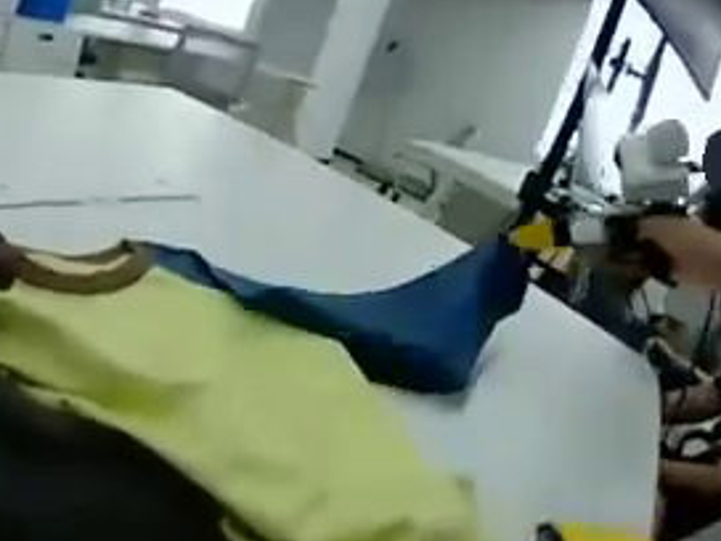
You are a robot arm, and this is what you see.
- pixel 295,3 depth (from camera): 4.41 m.
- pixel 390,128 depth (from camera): 5.46 m.
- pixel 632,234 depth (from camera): 0.46 m.
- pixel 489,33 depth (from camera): 4.96 m.
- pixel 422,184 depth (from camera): 3.47 m.
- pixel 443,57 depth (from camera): 5.16 m.
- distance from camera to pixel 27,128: 0.62 m.
